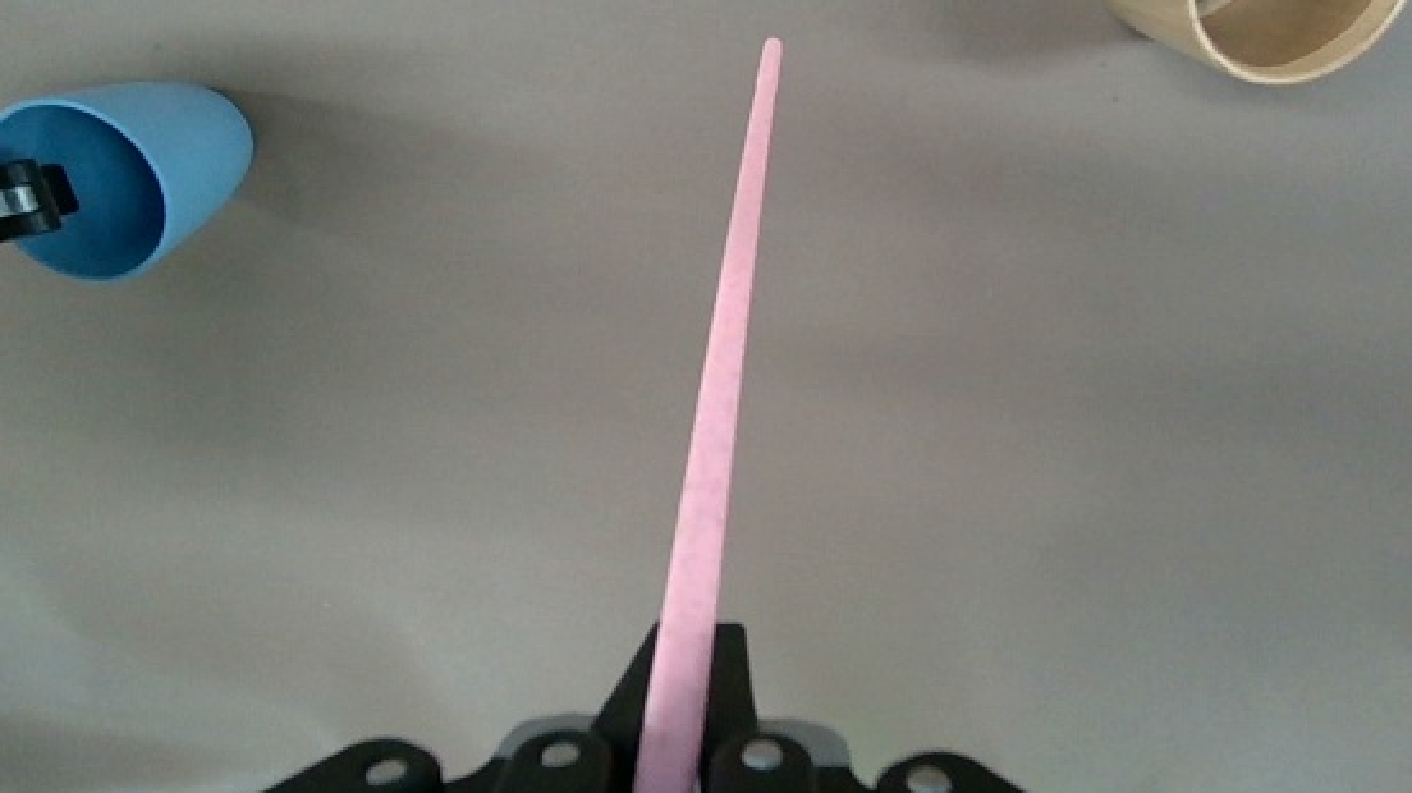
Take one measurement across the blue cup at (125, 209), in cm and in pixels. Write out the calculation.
Physical size ≈ 8.1 cm
Edges: (105, 88), (136, 275)
Size in pixels = √((136 − 105)² + (275 − 88)²) = 190 px
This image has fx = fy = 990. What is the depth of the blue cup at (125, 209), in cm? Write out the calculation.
Distance = focal length × physical size / size in pixels = 990 × 8.1 / 190 = 42.2 cm
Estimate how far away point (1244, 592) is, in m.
0.591
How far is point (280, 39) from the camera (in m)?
0.487
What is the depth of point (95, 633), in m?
0.641
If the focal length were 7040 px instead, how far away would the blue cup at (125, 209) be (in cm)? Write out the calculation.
Distance = focal length × physical size / size in pixels = 7040 × 8.1 / 190 = 300.1 cm
